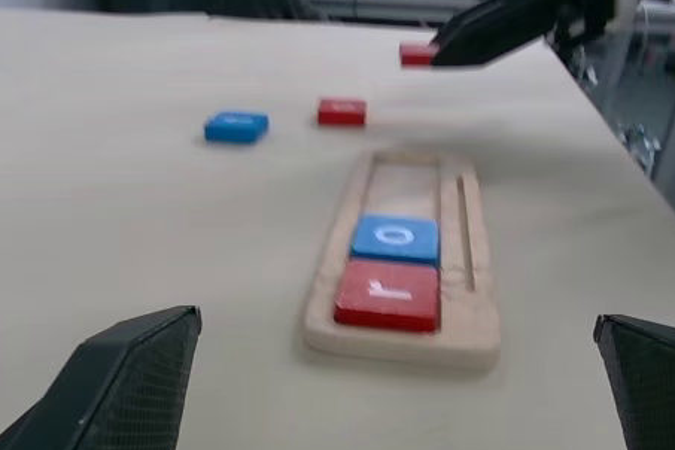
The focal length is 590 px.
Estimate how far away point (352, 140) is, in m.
0.32
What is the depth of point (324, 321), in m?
0.17
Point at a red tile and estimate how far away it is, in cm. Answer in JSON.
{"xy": [392, 297], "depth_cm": 17.2}
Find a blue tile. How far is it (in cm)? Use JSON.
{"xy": [406, 239], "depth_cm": 20.2}
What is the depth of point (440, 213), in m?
0.23
